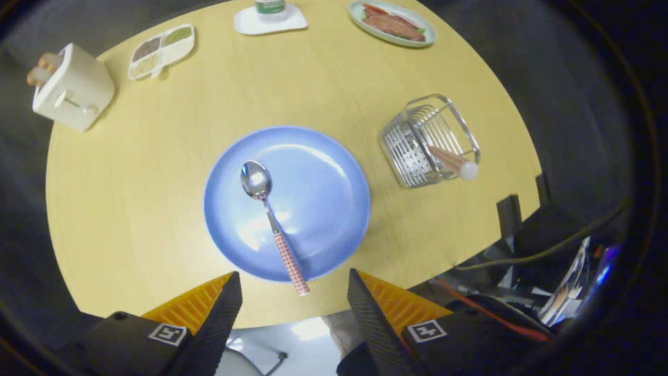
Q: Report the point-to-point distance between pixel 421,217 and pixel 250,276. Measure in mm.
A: Approximately 237 millimeters.
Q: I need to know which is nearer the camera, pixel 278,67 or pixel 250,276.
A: Closer: pixel 250,276
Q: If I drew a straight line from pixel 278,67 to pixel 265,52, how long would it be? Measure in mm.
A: Estimated: 54 millimeters.
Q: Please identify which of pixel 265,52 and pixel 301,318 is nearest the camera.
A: Pixel 301,318, it seems.
